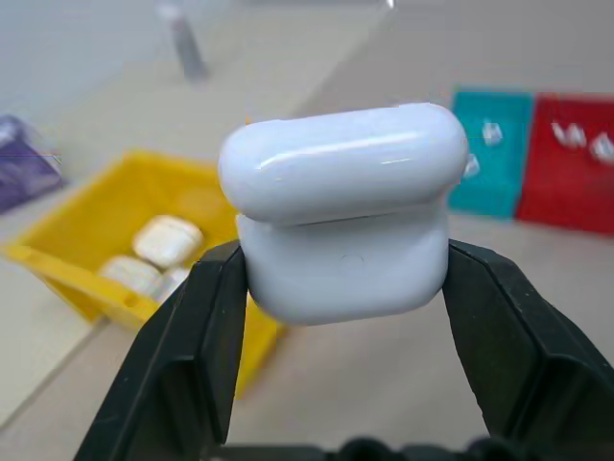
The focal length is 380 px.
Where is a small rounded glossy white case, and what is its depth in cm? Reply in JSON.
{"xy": [340, 194], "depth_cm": 7.5}
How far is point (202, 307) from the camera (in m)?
0.07
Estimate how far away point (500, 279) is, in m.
0.07
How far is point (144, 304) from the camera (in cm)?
18.3
